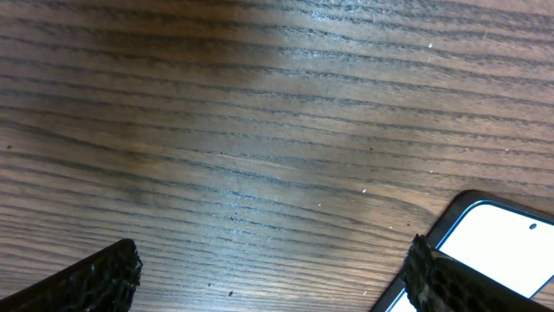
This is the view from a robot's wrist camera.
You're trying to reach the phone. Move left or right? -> right
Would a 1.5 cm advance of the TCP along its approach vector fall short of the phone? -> yes
